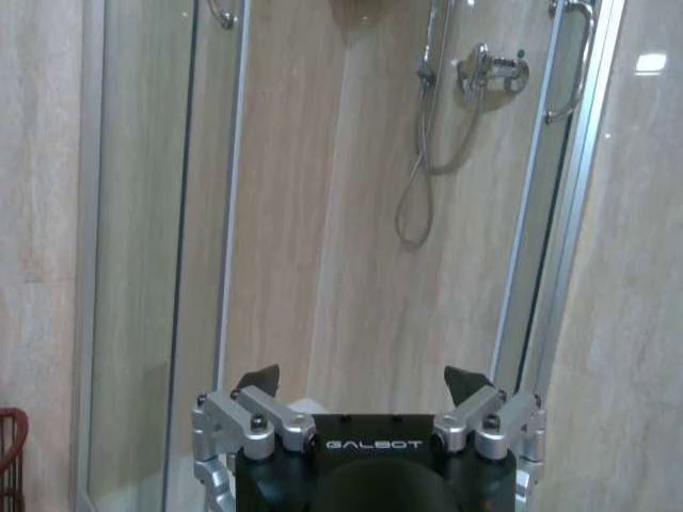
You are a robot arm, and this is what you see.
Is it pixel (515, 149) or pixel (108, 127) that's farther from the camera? pixel (515, 149)
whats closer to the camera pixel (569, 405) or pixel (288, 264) pixel (569, 405)
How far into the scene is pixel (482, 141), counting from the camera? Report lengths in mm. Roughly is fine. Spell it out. one thousand ninety-four millimetres
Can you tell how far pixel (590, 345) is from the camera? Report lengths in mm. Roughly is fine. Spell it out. nine hundred forty millimetres
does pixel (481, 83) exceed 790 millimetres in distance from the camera yes
